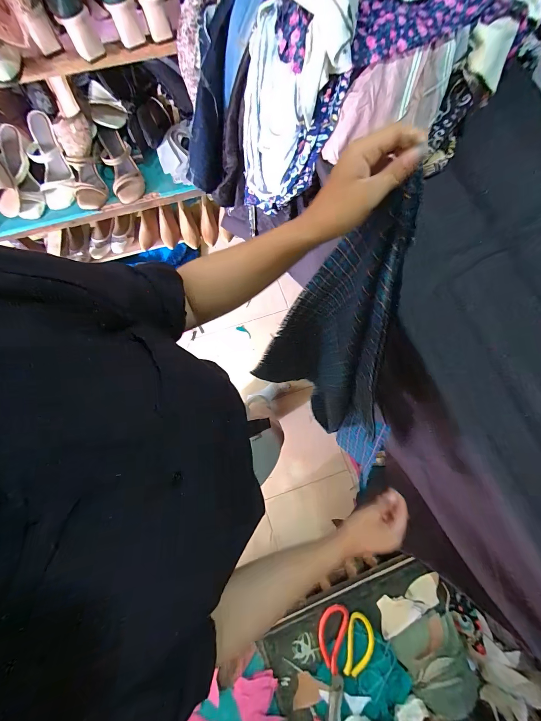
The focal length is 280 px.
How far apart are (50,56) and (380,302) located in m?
0.89

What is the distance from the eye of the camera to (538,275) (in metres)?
0.48

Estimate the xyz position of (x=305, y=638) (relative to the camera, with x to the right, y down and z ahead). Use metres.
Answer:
(0.073, 0.582, 0.582)

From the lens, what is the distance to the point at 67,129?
0.71 meters

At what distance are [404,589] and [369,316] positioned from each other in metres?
0.62

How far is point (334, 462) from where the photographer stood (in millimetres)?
1250

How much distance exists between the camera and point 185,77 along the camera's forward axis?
23.45 inches

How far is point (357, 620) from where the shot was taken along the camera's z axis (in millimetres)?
586

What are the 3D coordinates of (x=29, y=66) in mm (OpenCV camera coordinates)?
(-519, -635, 600)

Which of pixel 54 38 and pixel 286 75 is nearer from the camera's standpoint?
pixel 286 75

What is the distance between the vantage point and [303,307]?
49.7cm

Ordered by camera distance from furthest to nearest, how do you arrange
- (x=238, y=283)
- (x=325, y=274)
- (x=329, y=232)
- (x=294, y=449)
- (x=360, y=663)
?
(x=294, y=449) > (x=360, y=663) > (x=325, y=274) > (x=238, y=283) > (x=329, y=232)

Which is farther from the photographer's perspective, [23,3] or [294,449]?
[294,449]

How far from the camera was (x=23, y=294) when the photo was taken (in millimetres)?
187

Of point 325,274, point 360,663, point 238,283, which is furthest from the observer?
point 360,663

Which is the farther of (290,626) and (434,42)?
(290,626)

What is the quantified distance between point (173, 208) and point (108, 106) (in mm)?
441

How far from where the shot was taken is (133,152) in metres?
0.82

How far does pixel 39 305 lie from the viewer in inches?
7.68

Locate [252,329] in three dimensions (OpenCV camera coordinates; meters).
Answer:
(-0.087, -0.152, 1.368)

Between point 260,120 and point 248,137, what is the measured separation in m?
0.04

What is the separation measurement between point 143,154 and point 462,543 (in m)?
1.26

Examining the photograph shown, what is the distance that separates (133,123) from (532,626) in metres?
1.40
